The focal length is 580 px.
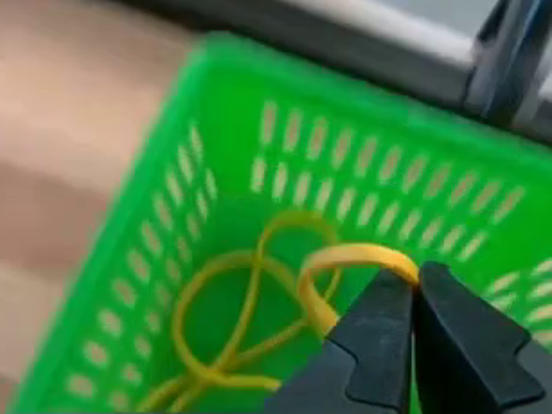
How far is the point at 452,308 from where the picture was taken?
0.263 feet

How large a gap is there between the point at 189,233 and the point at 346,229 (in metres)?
0.050

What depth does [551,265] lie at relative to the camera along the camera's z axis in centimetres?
15.1

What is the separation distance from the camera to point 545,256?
0.154 meters

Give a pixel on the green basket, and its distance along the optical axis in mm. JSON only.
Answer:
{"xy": [497, 207], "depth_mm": 158}

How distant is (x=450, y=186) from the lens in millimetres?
158

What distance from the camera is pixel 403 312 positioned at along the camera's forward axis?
0.081 meters

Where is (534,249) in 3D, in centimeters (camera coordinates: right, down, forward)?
(7.4, 1.2, 15.8)

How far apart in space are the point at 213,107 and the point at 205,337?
0.066 meters

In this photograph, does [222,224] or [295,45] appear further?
[295,45]

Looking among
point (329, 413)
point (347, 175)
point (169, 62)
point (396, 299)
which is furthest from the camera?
point (169, 62)

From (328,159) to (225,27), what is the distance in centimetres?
7.7

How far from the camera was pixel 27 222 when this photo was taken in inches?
7.35

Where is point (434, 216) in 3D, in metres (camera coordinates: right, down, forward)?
(0.048, 0.003, 0.171)

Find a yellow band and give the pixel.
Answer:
[335, 265]

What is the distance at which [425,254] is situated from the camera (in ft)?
0.615

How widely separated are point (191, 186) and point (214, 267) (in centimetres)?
3.0

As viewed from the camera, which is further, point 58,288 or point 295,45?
point 295,45

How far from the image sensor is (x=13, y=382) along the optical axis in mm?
169
